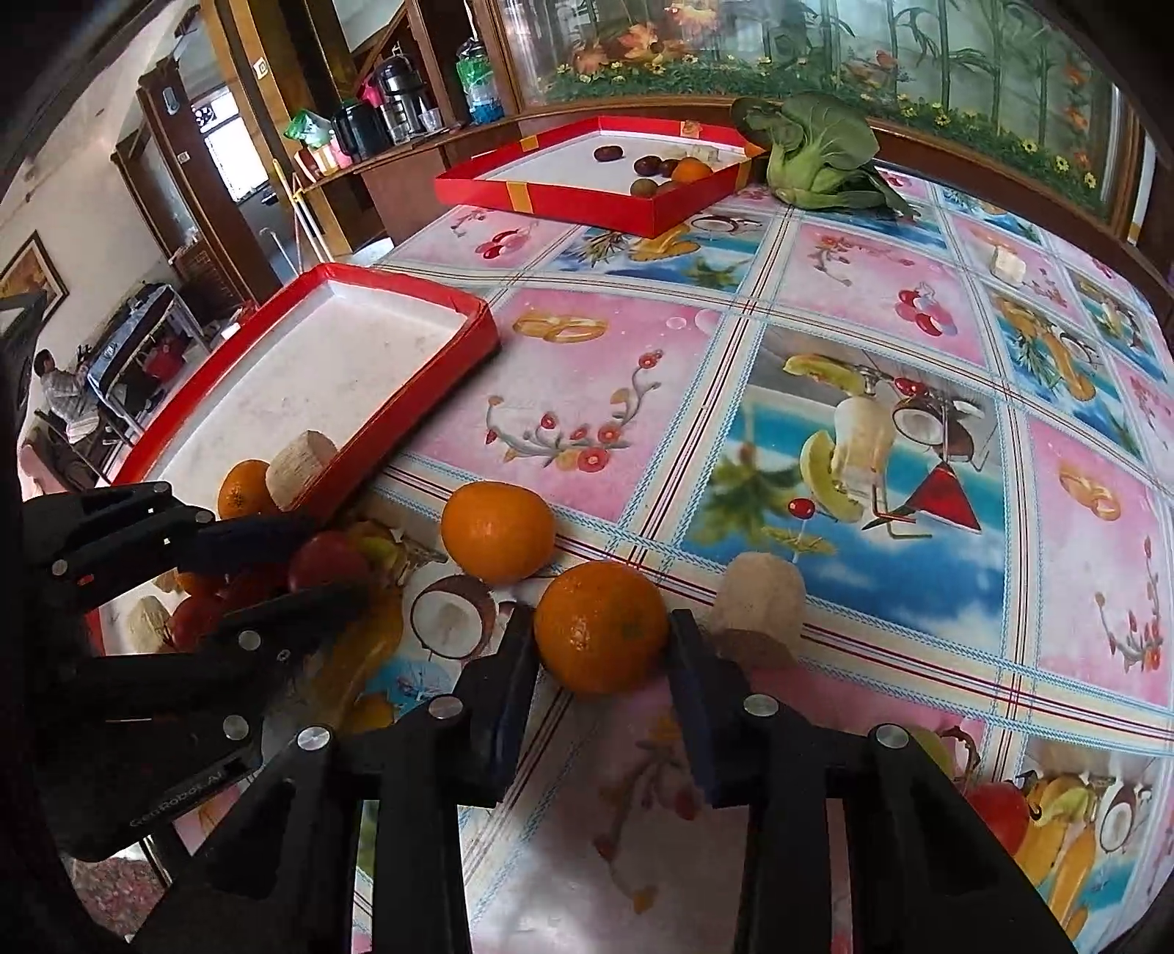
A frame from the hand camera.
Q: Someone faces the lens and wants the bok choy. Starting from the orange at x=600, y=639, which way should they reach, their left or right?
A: Left.
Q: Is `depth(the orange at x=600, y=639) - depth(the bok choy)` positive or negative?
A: Negative.
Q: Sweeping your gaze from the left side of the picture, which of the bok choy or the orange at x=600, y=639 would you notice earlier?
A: The orange.
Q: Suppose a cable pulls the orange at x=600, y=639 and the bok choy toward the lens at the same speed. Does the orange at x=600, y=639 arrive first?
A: Yes.
